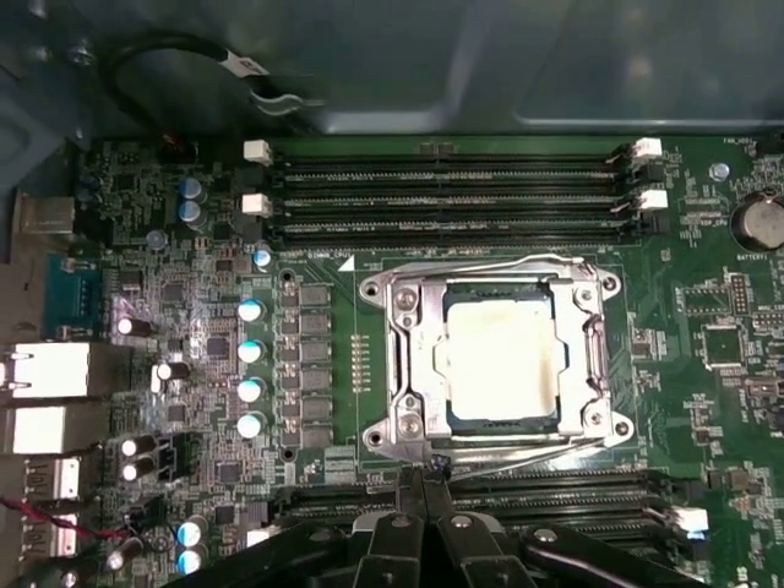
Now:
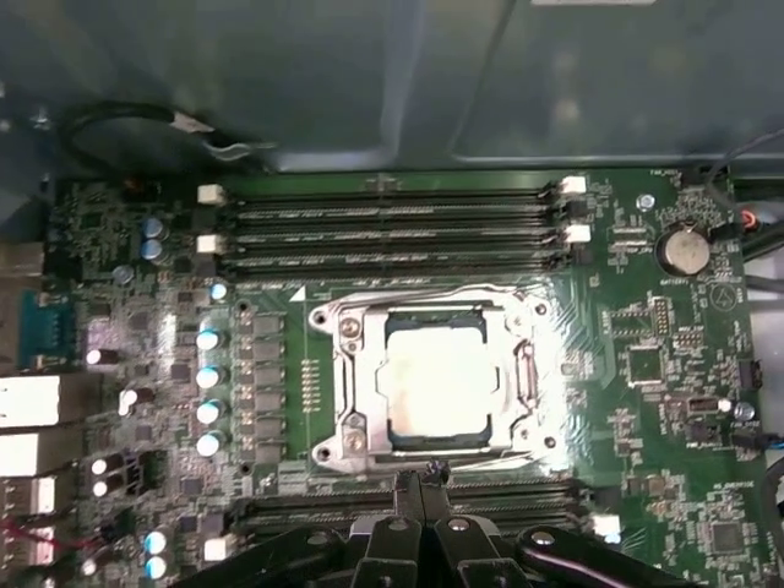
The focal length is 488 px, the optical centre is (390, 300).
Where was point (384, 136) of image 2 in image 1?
[446, 93]
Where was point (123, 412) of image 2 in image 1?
[155, 388]
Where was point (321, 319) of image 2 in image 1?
[372, 291]
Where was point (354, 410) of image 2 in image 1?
[409, 390]
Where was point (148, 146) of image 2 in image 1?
[192, 94]
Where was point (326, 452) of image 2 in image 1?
[377, 437]
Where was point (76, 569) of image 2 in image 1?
[100, 563]
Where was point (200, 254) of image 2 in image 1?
[244, 214]
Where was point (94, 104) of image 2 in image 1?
[142, 34]
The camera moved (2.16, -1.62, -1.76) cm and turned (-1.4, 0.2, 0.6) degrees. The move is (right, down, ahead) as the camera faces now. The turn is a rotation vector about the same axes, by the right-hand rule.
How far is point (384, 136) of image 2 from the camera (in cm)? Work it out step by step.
Same point in image 1: (446, 93)
Lens distortion: small
Corrected for the turn = (446, 93) rotated by (1.4, -0.2, -0.6) degrees = (443, 78)
Shift in x = 443 − 384 = 59 px
Pixels from centre = 443 − 390 = 53 px
Depth = (focal length × move right − pixels from centre × move ahead) ÷ shift = (488 × 2.16 − 53 × (-1.76)) ÷ 59 = (1054.08 − (-93.28)) ÷ 59 = 1147.36 ÷ 59 = 19.4 cm
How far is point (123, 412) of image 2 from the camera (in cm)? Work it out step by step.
Same point in image 1: (155, 388)
Lens distortion: small
Corrected for the turn = (155, 388) rotated by (1.4, -0.2, -0.6) degrees = (155, 378)
Shift in y = 378 − 412 = -34 px
Pixels from centre = 378 − 300 = 78 px
Depth = (focal length × move down − pixels from centre × move ahead) ÷ shift = (488 × (-1.62) − 78 × (-1.76)) ÷ (-34) = (-790.56 − (-137.28)) ÷ (-34) = -653.28 ÷ (-34) = 19.2 cm
